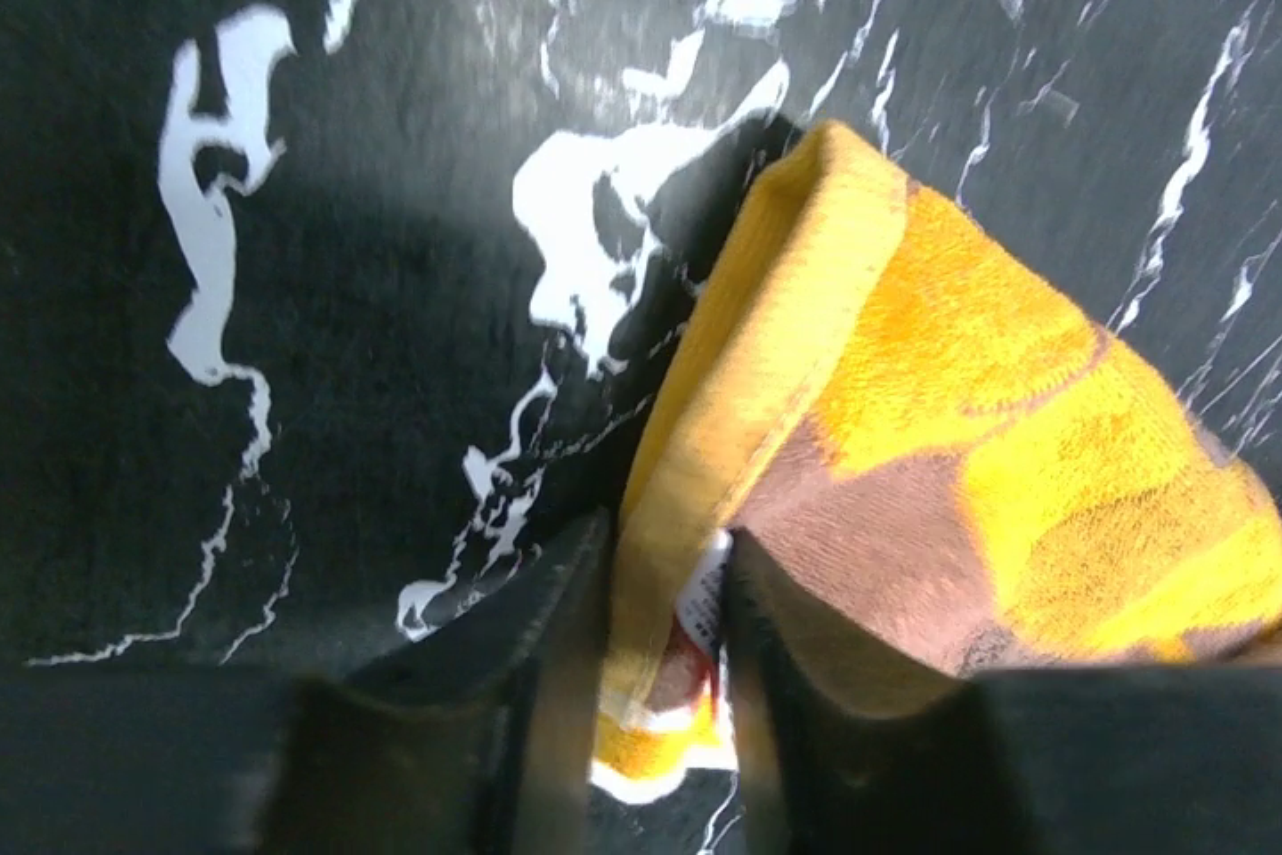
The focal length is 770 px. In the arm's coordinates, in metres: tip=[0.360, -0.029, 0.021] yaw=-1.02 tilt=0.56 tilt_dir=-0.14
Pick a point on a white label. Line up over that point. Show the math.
White label: pixel (704, 595)
Going straight down, the gripper lands at: (659, 531)
Offset right in the image ≈ 0.000 m
Offset up in the image ≈ -0.001 m
Image right, in the arm's axes = (cos(yaw), sin(yaw)) = (cos(-1.02), sin(-1.02)) = (0.523, -0.852)
Image up, in the arm's axes = (-sin(yaw), cos(yaw)) = (0.852, 0.523)
Move = offset right × image right + offset up × image up = 0.000 × (0.523, -0.852) + (-0.001) × (0.852, 0.523) = (-0.001, -0.001) m
New position = tip + move = (0.360, -0.029) + (-0.001, -0.001) = (0.359, -0.030) m
Length of the move = √((-0.001)² + (-0.001)²) = 0.001 m
Lined up to begin with (within 0.02 m)? 0.001 < 0.02, so yes
